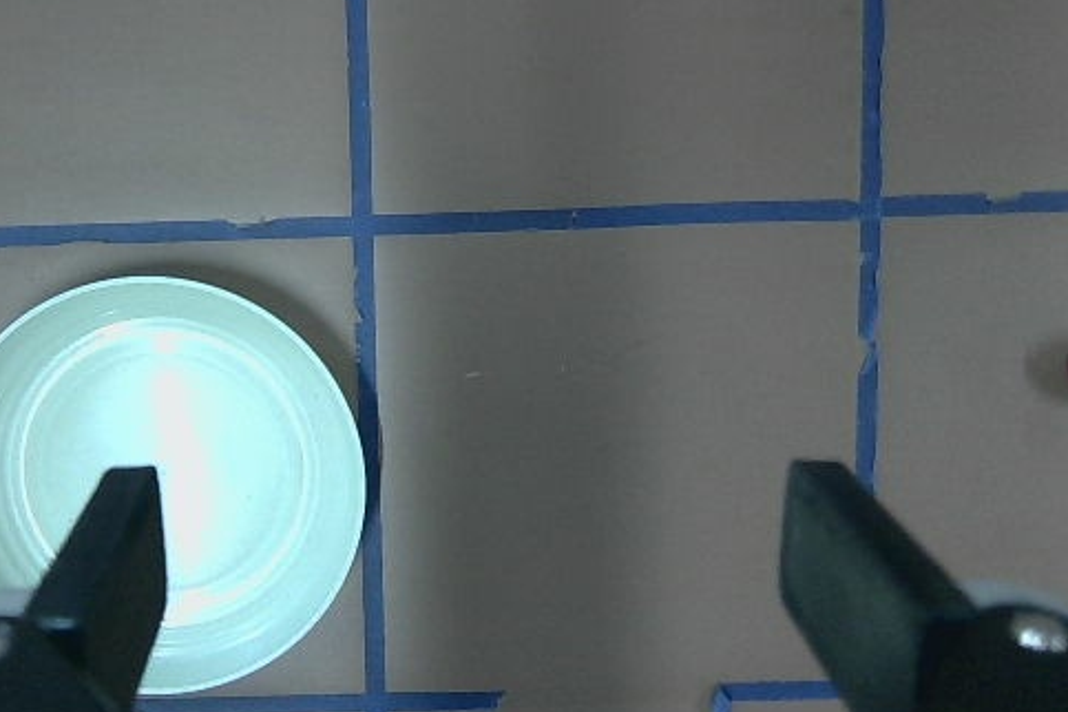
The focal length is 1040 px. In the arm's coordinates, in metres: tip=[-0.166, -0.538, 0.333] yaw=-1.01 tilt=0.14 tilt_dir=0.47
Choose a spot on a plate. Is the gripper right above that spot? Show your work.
Plate: at (250, 480)
Going straight down, the gripper lands at: (429, 277)
Offset right in the picture ≈ -0.085 m
Offset up in the picture ≈ -0.096 m
Picture right, in the arm's axes = (cos(yaw), sin(yaw)) = (cos(-1.01), sin(-1.01)) = (0.532, -0.847)
Picture up, in the arm's axes = (-sin(yaw), cos(yaw)) = (0.847, 0.532)
Move = offset right * picture right + offset up * picture up = -0.085 * (0.532, -0.847) + (-0.096) * (0.847, 0.532) = (-0.127, 0.021) m
Target = tip + move = (-0.166, -0.538) + (-0.127, 0.021) = (-0.293, -0.517) m
Length of the move = sqrt((-0.127)^2 + 0.021^2) = 0.129 m
Lined up (within 0.02 m)? 0.129 >= 0.02, so no
